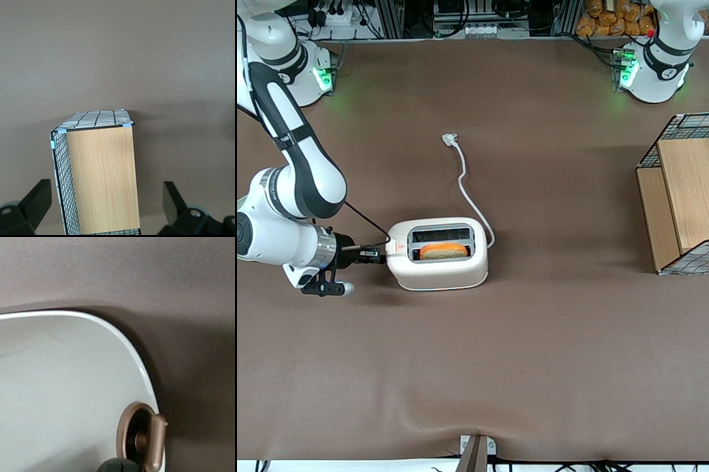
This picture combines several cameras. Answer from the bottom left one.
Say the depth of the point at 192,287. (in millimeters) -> Close to 210 millimeters.
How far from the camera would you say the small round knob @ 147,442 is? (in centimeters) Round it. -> Roughly 20 centimeters.
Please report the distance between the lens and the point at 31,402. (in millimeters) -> Estimated at 160 millimeters.
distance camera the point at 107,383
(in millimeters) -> The depth is 196 millimeters.
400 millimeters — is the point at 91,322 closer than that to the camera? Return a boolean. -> True
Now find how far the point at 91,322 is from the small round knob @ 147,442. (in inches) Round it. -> It comes to 3 inches.
